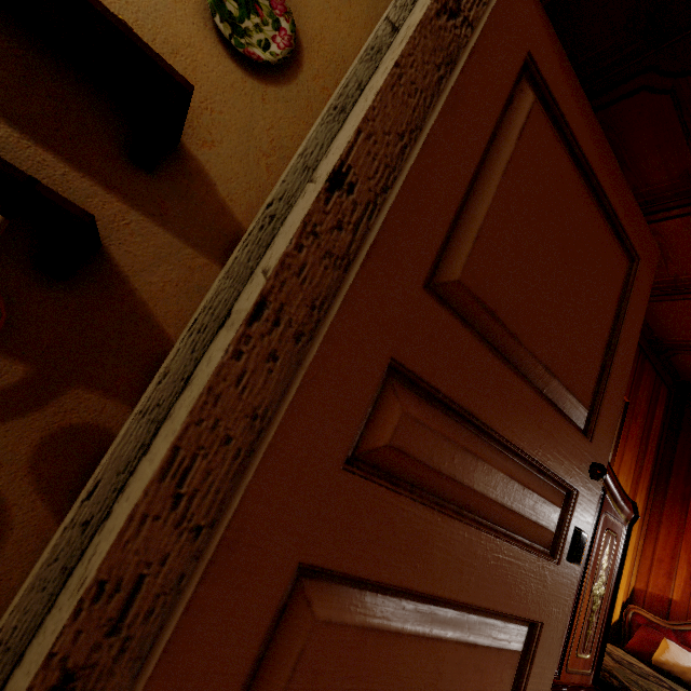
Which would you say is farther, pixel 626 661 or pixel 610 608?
pixel 626 661

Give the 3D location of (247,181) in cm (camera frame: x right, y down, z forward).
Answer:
(-33, -55, 117)

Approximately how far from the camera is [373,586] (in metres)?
0.65

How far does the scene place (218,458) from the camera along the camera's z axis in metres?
0.50

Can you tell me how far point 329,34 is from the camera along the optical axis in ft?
4.35

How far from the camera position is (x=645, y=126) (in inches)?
66.2

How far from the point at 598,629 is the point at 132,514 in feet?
6.69

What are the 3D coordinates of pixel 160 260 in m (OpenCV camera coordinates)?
(-0.56, -0.25, 1.04)

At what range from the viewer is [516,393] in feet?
2.76

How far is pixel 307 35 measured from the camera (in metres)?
1.28

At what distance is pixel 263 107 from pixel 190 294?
2.31 ft

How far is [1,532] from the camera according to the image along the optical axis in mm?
865

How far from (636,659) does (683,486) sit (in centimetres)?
155

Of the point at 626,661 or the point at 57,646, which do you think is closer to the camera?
the point at 57,646

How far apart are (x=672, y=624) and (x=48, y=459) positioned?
4202 mm

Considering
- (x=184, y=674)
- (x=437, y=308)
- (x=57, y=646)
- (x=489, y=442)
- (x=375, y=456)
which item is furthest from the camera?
(x=489, y=442)

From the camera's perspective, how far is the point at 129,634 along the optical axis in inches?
17.6

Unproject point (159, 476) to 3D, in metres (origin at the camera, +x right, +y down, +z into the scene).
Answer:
(-0.25, 0.18, 0.46)

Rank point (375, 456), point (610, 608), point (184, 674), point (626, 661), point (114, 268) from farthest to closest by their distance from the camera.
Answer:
point (626, 661) → point (610, 608) → point (114, 268) → point (375, 456) → point (184, 674)

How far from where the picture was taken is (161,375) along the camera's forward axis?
59cm

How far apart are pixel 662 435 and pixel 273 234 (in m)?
4.33

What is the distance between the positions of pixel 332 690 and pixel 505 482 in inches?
21.2

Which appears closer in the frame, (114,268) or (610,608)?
(114,268)
